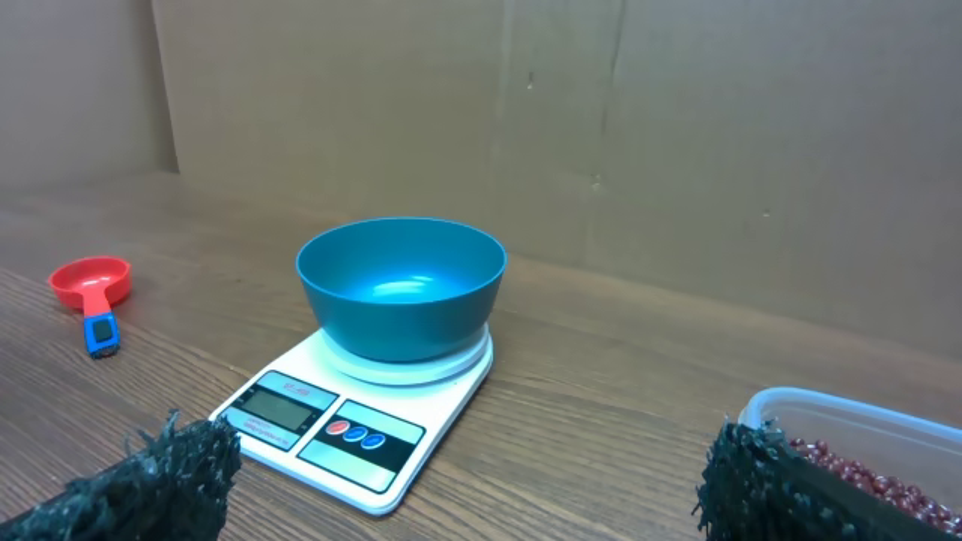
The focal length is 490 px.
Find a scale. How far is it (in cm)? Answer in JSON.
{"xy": [341, 418], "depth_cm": 33.7}
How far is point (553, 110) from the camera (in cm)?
59.6
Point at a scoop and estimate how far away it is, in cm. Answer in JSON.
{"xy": [92, 280], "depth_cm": 51.0}
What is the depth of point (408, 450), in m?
0.315
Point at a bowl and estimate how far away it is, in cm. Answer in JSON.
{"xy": [399, 272], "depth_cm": 47.0}
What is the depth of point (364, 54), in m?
0.682
